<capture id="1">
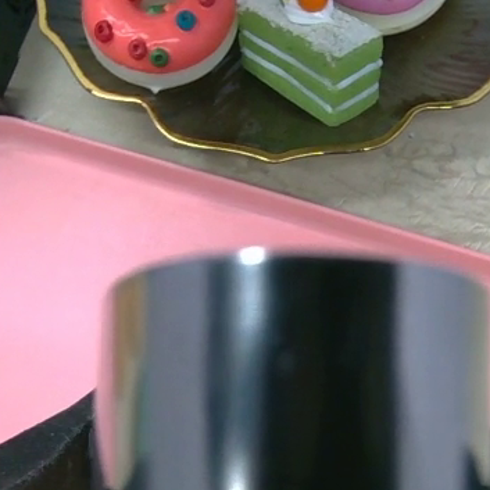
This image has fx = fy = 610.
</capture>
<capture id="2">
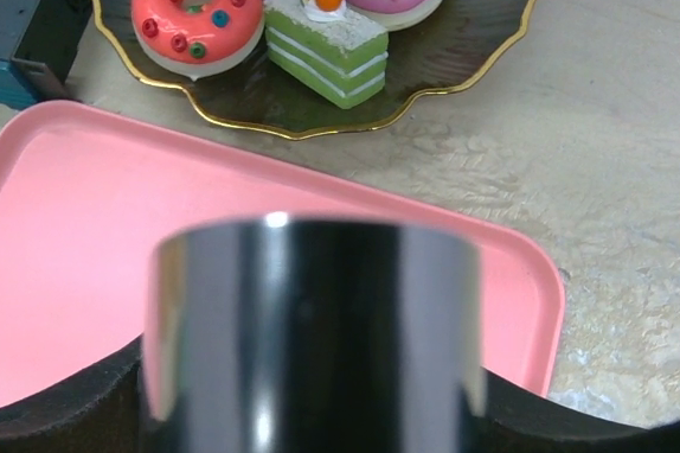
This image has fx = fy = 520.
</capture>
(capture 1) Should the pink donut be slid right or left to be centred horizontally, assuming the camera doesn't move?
right
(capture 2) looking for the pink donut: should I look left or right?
left
